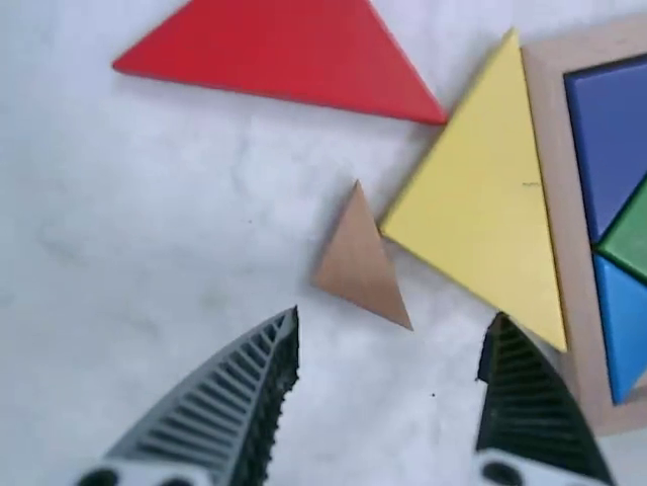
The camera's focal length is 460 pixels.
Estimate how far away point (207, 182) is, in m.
0.140
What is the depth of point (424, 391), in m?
0.149
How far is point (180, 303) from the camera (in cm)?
14.5
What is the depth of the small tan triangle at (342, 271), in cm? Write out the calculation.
True size ≈ 2.5 cm
Endpoints: (311, 284), (386, 254)
Size in the image = √((386 - 311)² + (284 - 254)²) = 81 px
Distance = focal length · true size / size in the image = 460 · 2.5 / 81 = 14.2 cm
